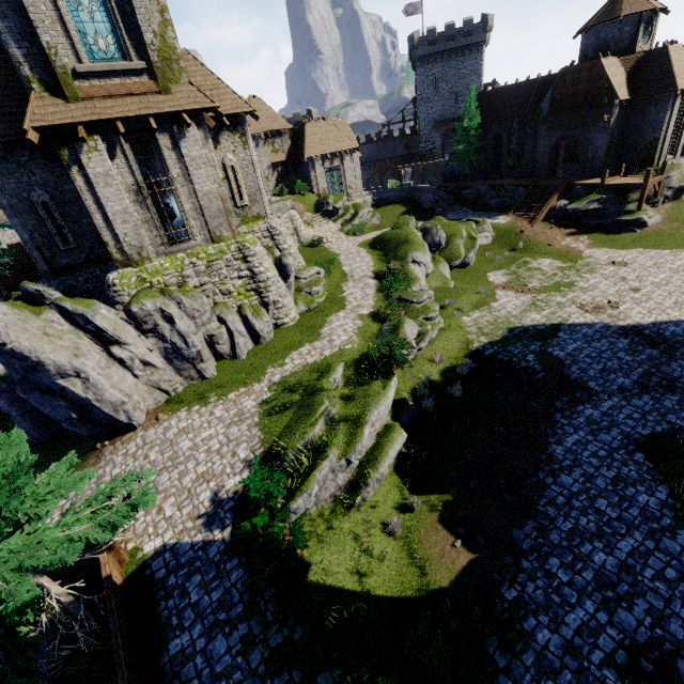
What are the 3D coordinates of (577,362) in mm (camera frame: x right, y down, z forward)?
(11251, 995, 16328)

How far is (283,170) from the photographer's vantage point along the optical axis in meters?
38.8

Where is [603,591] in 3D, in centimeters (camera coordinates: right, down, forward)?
(676, 645, 884)

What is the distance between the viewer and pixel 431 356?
58.0 feet

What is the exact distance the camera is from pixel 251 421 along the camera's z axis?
13352 mm

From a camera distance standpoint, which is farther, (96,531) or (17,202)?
(17,202)

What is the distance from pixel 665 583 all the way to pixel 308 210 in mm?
35932

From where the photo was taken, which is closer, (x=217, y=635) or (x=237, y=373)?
(x=217, y=635)

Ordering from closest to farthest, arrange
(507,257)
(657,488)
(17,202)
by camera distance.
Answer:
1. (657,488)
2. (17,202)
3. (507,257)

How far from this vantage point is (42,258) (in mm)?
16234

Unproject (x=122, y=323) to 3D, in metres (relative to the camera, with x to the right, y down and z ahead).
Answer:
(-9.61, -0.82, 14.96)

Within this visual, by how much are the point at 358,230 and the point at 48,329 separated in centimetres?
2629

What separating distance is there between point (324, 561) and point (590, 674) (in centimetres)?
650

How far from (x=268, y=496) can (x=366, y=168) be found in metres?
64.5

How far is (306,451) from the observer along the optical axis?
11211 mm

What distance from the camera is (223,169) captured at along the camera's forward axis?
19.3 metres

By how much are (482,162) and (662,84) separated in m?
17.2

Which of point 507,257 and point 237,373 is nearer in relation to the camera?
point 237,373

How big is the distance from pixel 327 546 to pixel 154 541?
17.9 feet

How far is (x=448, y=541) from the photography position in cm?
1059

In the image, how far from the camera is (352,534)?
10383 mm

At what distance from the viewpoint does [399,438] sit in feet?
42.0

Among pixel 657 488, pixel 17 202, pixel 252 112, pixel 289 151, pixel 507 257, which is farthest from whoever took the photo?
pixel 289 151
